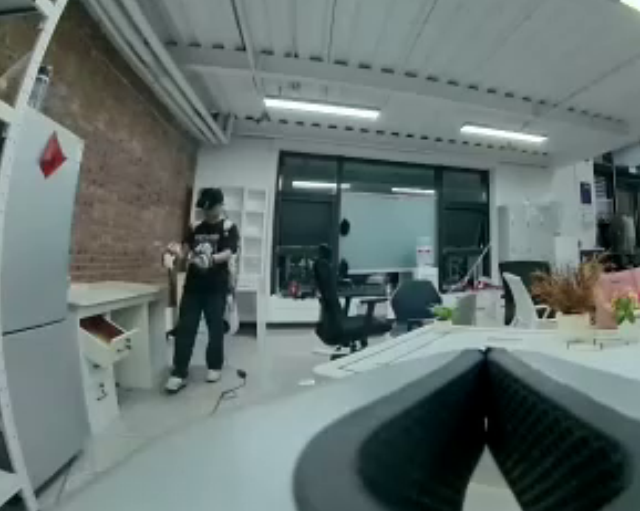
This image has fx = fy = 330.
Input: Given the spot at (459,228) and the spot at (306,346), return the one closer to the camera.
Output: spot at (306,346)
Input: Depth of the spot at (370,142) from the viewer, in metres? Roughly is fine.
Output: 4.7
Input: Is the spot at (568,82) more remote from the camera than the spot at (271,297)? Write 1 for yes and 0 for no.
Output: 0
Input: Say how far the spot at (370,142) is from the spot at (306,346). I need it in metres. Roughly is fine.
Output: 2.8
